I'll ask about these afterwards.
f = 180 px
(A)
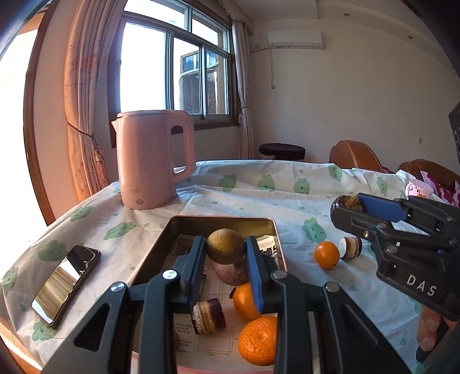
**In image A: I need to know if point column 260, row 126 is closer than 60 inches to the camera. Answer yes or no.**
No.

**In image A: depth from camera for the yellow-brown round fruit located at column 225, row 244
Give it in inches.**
4.3 inches.

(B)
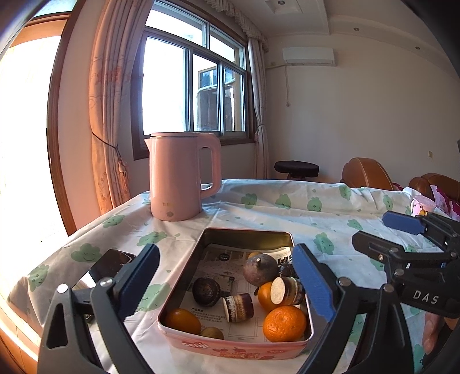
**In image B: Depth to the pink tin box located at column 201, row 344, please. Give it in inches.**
4.6 inches.

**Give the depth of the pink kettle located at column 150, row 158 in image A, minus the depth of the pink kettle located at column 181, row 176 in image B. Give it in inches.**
-2.5 inches.

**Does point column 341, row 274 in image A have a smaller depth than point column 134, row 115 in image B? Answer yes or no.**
Yes.

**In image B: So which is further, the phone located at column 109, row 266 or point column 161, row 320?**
The phone located at column 109, row 266.

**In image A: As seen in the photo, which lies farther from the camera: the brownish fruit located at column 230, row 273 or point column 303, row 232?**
Point column 303, row 232.

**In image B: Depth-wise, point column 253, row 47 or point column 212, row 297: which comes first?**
Point column 212, row 297.

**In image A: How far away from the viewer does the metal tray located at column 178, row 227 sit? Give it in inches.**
10.2 inches.

